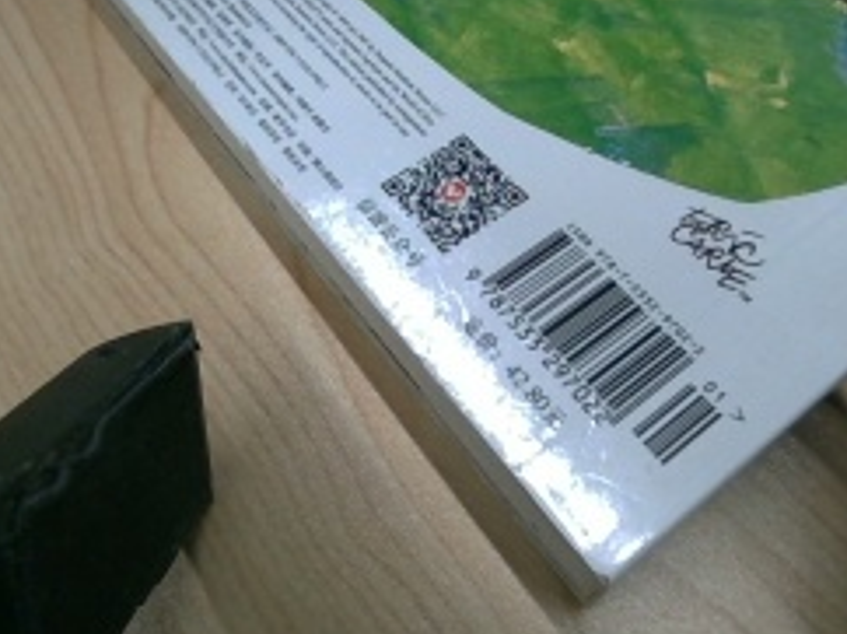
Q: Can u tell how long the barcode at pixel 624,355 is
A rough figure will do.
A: 1 inch
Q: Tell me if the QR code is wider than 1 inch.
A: no
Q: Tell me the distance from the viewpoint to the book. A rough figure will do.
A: 4 inches
